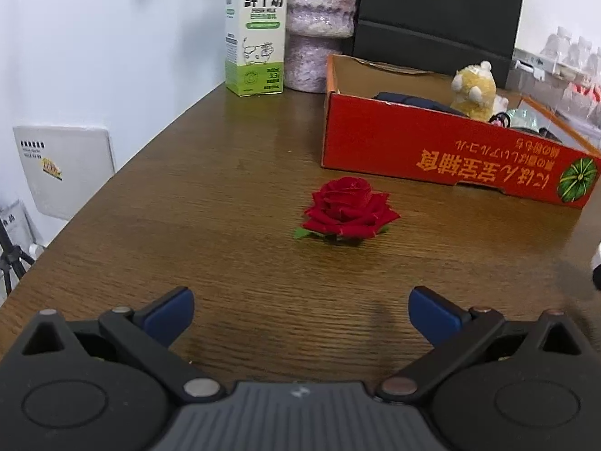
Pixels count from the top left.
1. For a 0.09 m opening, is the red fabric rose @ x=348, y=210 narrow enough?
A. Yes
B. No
A.
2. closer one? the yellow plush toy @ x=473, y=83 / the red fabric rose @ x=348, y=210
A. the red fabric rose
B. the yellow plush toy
A.
